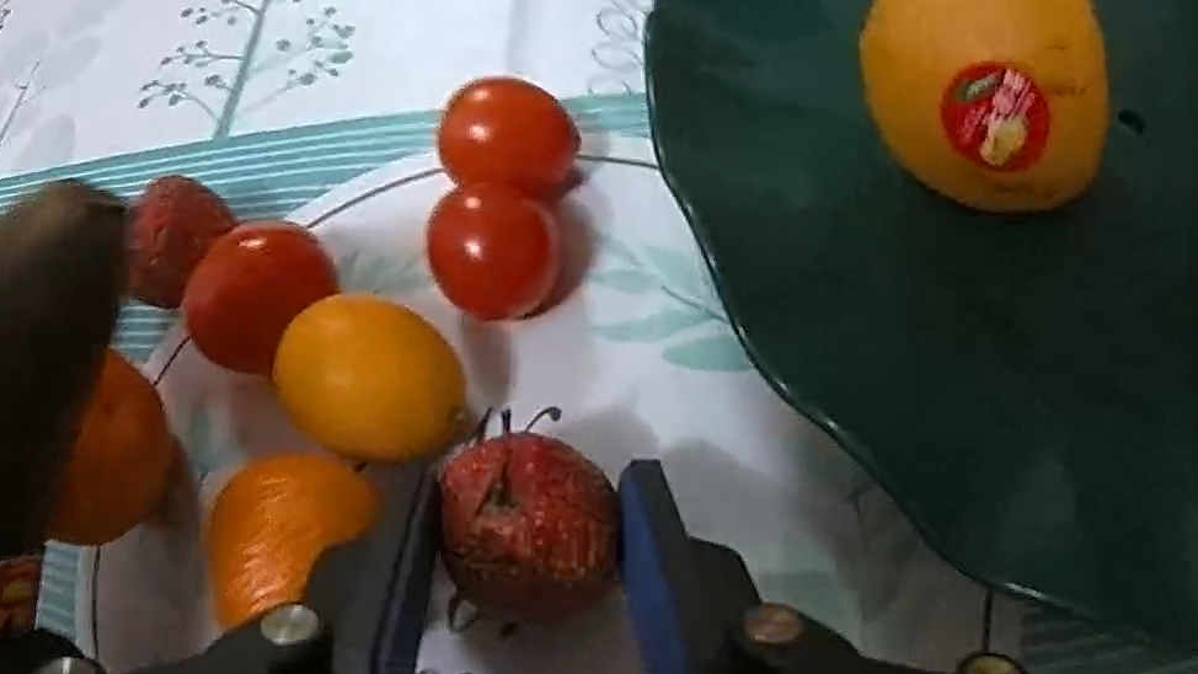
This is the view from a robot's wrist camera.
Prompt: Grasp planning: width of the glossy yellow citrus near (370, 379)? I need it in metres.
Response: I'd say 0.037 metres.

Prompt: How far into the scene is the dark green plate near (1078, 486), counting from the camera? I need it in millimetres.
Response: It's about 103 millimetres away.

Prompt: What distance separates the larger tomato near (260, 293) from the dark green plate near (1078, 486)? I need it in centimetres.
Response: Straight line: 16.0 centimetres.

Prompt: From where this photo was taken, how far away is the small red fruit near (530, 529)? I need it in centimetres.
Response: Its depth is about 10.5 centimetres.

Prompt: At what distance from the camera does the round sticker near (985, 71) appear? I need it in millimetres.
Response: I'd say 105 millimetres.

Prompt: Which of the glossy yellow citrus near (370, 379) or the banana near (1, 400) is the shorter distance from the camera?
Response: Pretty sure it's the banana.

